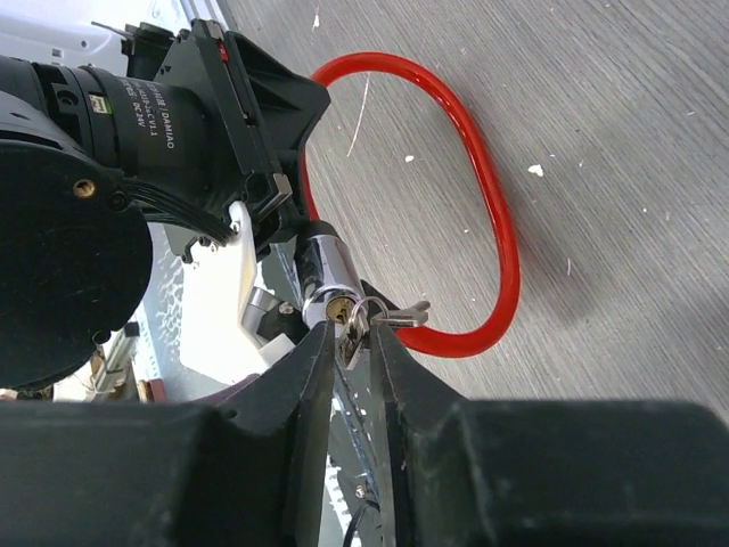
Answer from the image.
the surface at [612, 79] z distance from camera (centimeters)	25.1
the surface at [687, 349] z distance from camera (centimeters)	23.1
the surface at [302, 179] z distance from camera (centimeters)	20.9
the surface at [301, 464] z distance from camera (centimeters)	7.8
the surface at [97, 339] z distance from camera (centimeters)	10.9
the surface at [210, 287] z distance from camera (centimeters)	19.2
